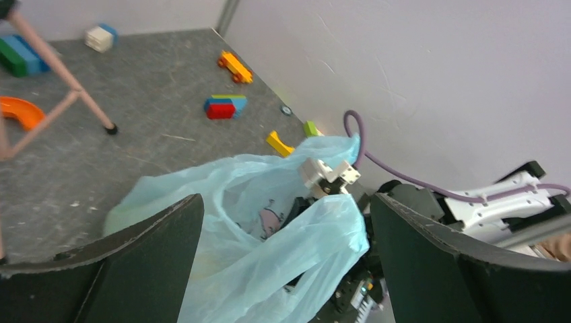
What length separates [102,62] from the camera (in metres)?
0.629

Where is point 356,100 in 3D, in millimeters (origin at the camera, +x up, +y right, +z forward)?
(173, 184, 812)

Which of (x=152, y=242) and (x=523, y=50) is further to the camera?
(x=523, y=50)

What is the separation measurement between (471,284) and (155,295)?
91 millimetres

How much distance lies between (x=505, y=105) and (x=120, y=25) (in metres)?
0.900

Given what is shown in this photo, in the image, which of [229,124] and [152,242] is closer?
[152,242]

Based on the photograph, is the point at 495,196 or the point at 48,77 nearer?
the point at 495,196

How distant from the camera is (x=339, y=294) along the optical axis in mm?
598

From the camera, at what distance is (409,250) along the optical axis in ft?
0.328

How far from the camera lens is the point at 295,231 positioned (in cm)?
25.0

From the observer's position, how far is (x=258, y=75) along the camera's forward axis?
0.955 meters

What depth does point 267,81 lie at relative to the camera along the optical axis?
0.947m

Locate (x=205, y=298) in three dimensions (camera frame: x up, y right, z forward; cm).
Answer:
(-12.4, -7.7, 26.5)

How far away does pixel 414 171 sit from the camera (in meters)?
0.804

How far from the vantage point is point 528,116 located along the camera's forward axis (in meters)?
0.617

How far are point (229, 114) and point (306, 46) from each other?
30.4 centimetres

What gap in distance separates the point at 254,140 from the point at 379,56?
0.380 metres
